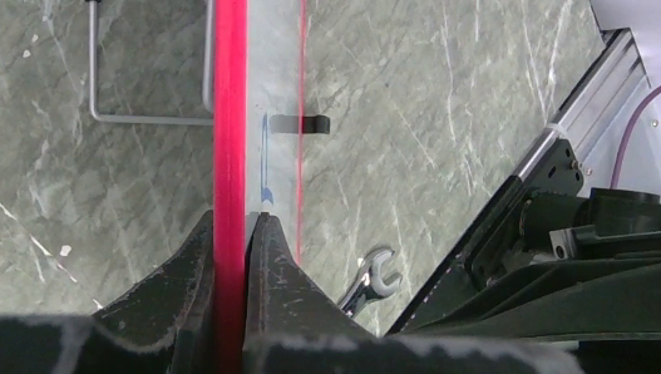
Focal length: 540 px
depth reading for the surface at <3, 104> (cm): 29
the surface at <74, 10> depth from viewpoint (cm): 31
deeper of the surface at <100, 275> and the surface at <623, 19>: surface at <623, 19>
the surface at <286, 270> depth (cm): 10
